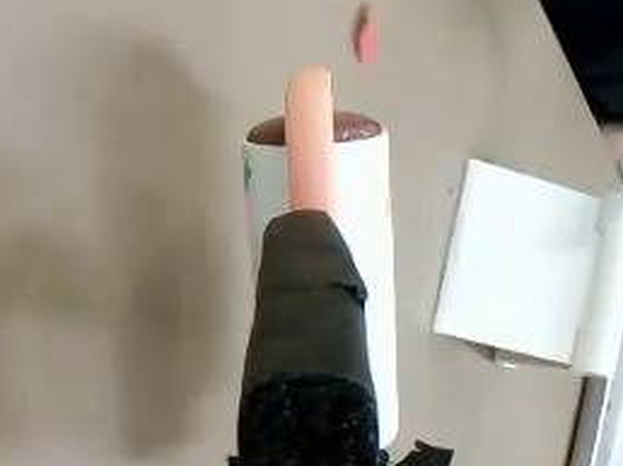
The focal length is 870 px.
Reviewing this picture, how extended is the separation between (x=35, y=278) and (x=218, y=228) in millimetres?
84

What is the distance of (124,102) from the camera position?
0.259m

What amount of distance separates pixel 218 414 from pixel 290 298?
0.183m

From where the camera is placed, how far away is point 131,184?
266 millimetres

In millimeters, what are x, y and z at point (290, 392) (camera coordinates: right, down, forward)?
(-3, 21, 116)

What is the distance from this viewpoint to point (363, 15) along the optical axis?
0.376 meters

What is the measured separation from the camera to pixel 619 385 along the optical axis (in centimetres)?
104.7

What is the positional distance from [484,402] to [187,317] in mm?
336

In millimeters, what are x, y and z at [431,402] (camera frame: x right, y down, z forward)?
(69, 97, 493)

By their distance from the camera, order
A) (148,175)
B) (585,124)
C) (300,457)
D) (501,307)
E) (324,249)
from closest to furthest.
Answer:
1. (300,457)
2. (324,249)
3. (148,175)
4. (501,307)
5. (585,124)

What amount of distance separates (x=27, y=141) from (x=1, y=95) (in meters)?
0.016

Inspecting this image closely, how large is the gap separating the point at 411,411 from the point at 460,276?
0.081m

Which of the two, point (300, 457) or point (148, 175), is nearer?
point (300, 457)

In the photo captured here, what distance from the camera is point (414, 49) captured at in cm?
42.3

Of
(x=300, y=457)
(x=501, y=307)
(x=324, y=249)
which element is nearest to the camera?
(x=300, y=457)

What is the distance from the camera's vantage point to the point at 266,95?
1.055 feet

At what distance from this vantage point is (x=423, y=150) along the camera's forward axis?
0.442m

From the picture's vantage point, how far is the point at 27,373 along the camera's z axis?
0.236m

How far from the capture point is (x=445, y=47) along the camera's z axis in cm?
45.6

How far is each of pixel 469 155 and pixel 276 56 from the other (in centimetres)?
20.6

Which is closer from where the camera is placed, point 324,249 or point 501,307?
point 324,249

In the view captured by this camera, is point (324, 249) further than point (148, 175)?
No

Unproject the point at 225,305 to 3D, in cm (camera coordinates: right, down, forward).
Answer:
(-3.1, 2.6, 31.4)
